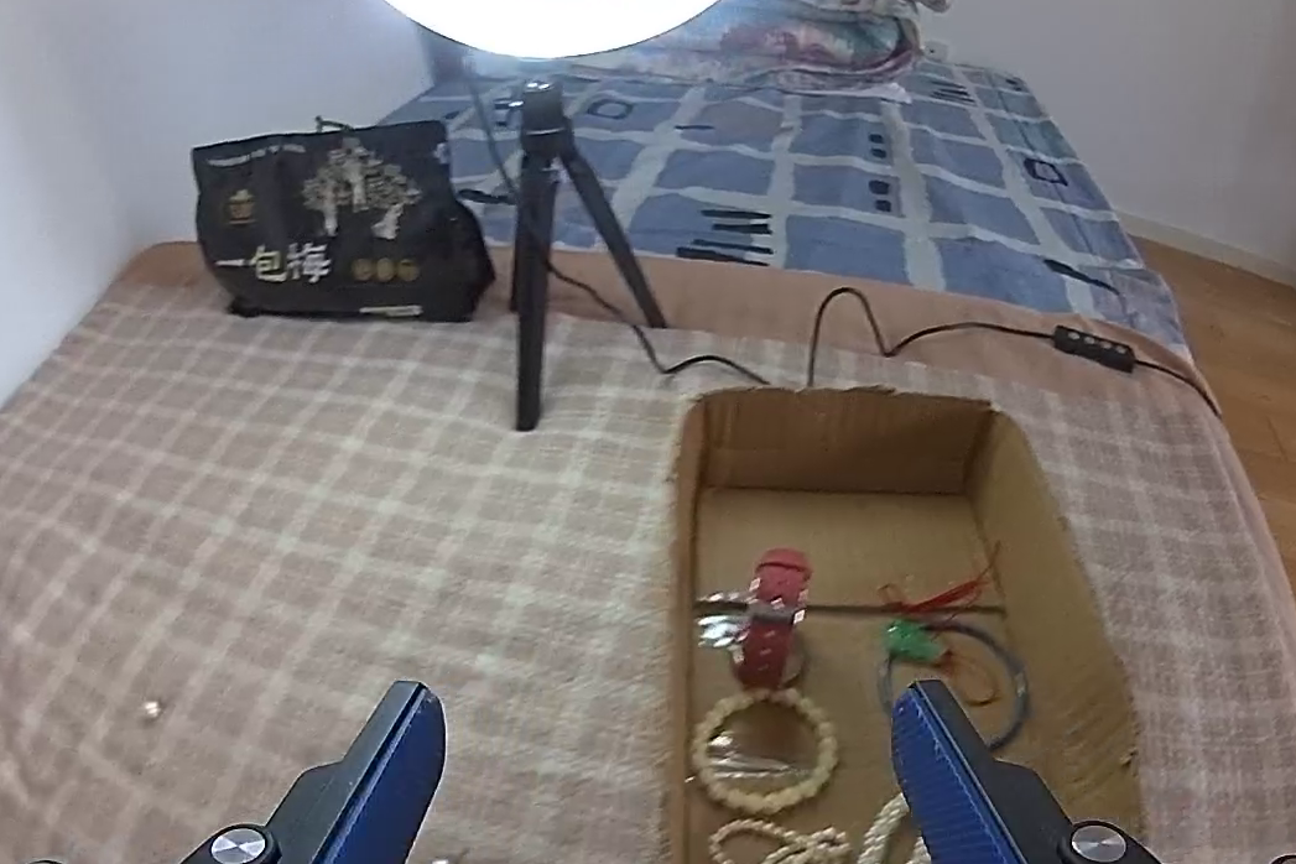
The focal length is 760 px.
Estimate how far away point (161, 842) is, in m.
0.257
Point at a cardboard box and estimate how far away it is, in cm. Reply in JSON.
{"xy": [900, 492], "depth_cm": 40.2}
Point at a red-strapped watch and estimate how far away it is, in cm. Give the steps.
Location: (776, 604)
Endpoints: (763, 687), (781, 549)
Span in pixels = √((781 - 763)² + (687 - 549)²) = 139 px
Actual span ≈ 5.5 cm
Depth = focal length × actual span / span in pixels = 760 × 5.5 / 139 = 30.1 cm
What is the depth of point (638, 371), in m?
0.482
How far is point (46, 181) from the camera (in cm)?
46.9
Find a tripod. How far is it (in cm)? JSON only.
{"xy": [542, 151], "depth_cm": 39.8}
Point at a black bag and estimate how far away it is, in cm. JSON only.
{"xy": [336, 218], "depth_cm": 48.8}
